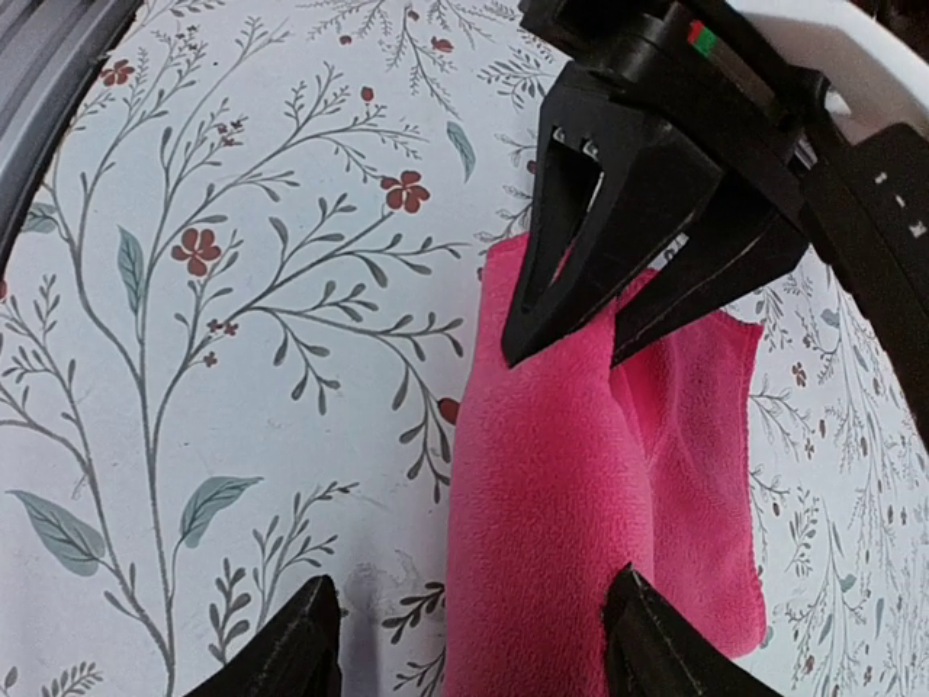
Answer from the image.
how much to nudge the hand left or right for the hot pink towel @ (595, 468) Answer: Right 0.028 m.
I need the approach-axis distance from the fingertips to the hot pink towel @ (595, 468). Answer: Approx. 0.023 m.
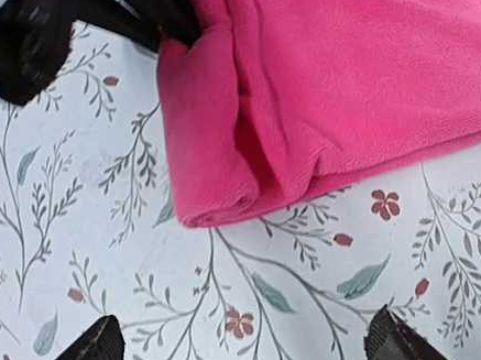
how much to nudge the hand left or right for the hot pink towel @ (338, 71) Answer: Right 0.053 m.
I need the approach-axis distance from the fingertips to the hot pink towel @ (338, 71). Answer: Approx. 0.134 m.
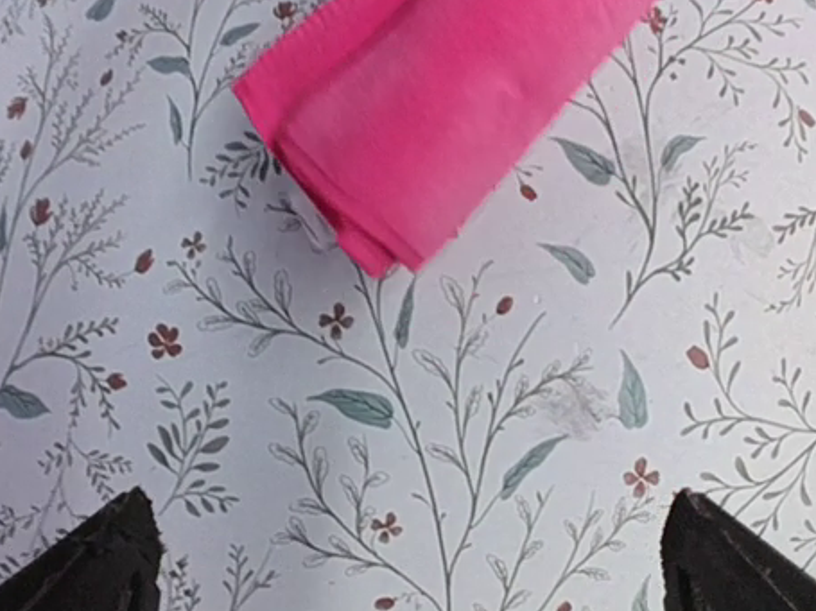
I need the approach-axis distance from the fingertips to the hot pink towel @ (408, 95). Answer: Approx. 0.112 m.
